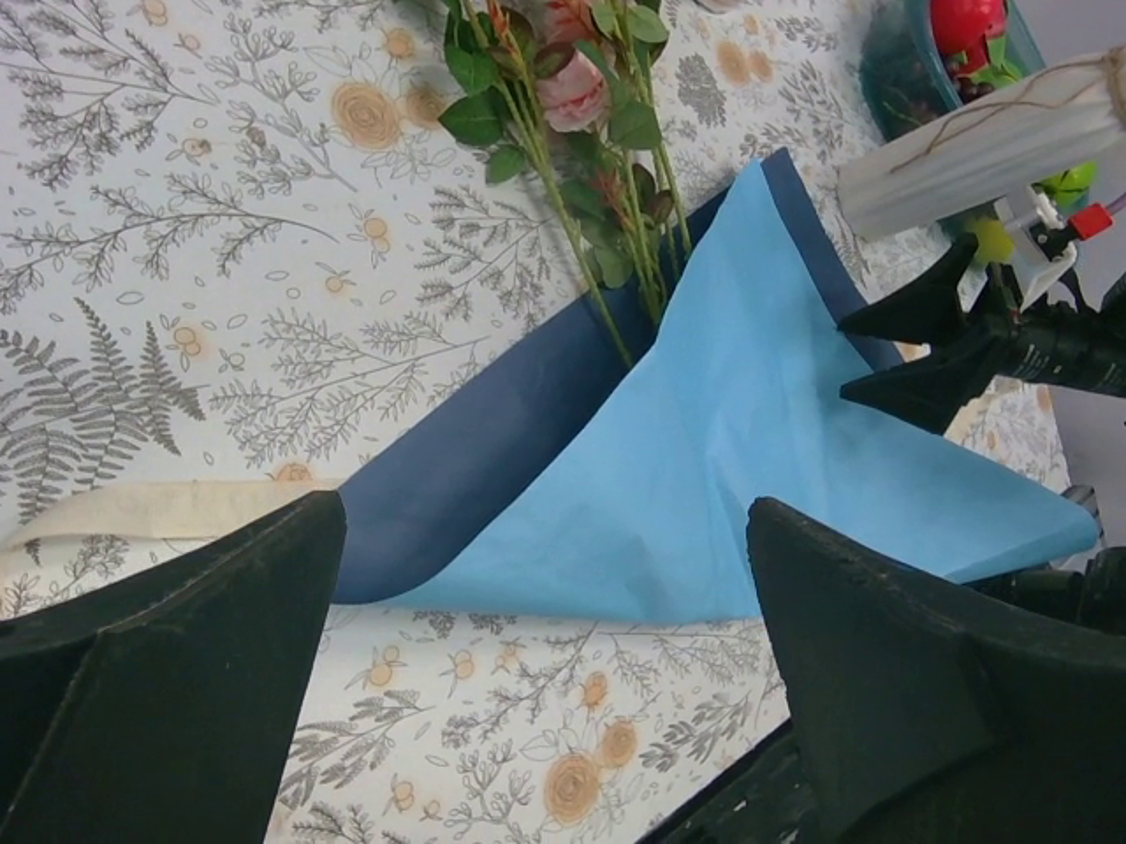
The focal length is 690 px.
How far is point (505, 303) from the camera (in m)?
0.421
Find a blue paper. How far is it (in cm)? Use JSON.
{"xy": [729, 417], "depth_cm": 48.1}
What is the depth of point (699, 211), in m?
0.530
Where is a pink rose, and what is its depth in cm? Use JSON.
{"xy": [572, 95], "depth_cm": 42.2}
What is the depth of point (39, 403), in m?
0.282
